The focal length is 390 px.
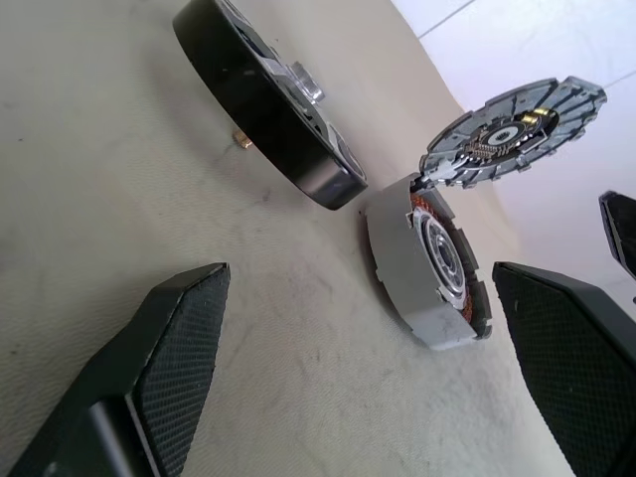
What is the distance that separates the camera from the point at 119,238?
0.083 m

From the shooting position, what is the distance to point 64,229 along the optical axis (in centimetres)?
7.5

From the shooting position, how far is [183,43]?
0.335 feet

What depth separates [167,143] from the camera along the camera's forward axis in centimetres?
10.7

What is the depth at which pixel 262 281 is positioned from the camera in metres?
0.115

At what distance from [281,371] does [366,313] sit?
6.0 centimetres

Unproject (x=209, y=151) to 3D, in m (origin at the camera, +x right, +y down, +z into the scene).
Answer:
(-0.034, -0.028, 0.120)

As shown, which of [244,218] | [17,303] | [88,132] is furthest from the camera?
[244,218]

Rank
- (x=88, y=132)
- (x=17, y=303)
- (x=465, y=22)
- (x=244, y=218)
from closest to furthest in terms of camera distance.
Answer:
(x=17, y=303) → (x=88, y=132) → (x=244, y=218) → (x=465, y=22)

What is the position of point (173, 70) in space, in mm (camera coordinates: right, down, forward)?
(-46, -55, 122)

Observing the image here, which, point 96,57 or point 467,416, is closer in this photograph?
point 96,57

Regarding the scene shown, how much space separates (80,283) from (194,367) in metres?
0.027

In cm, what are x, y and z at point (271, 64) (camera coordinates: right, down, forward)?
(-1.3, -4.9, 10.7)

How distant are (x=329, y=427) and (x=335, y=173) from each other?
0.074 metres

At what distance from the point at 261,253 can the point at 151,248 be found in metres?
0.038

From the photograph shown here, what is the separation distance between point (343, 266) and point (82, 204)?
0.330ft

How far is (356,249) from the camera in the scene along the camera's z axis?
0.579ft

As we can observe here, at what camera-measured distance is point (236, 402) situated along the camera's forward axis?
9.0 centimetres

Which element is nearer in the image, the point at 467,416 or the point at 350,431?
the point at 350,431

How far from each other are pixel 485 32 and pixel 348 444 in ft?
2.830

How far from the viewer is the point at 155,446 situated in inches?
2.40

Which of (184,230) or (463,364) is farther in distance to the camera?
(463,364)

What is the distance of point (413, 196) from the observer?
7.97 inches
